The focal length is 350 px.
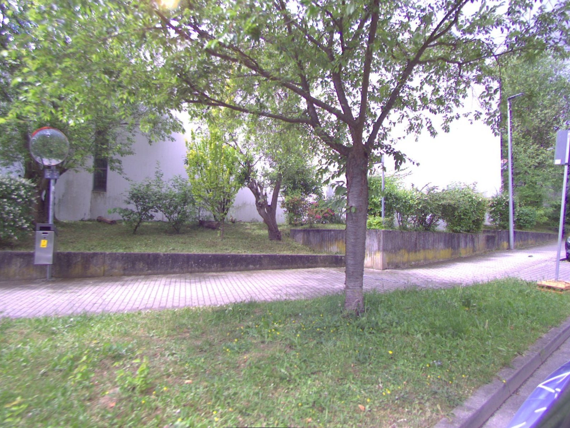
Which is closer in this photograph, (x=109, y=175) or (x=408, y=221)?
(x=408, y=221)

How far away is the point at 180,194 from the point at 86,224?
3.91 metres

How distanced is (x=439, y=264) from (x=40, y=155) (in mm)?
10285

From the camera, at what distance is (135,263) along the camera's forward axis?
824 cm

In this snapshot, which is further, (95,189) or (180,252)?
(95,189)

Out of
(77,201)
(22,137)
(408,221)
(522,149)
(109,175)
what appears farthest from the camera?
(522,149)

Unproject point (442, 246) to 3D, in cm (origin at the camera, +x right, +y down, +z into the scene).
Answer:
(489, 99, 1134)

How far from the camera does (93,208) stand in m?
14.2

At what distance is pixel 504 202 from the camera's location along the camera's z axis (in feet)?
49.5

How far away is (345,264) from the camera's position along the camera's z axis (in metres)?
9.68

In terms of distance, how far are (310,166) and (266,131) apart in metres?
3.04

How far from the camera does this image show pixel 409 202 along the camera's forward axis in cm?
982

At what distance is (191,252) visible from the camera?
865cm

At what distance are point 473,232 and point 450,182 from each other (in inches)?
77.8

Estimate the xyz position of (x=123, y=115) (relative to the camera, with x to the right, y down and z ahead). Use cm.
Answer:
(-241, -141, 512)

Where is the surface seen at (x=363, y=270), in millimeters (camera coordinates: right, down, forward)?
(1921, 1337, 8896)

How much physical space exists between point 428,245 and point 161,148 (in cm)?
1114

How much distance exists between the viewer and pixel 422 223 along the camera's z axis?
34.0 ft

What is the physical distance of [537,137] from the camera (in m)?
22.8

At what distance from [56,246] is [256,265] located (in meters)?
4.56

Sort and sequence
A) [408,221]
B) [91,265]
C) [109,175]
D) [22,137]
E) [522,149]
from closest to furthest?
[91,265] < [22,137] < [408,221] < [109,175] < [522,149]

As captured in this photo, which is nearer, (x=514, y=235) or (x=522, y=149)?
(x=514, y=235)

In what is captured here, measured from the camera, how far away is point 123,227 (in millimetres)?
11636
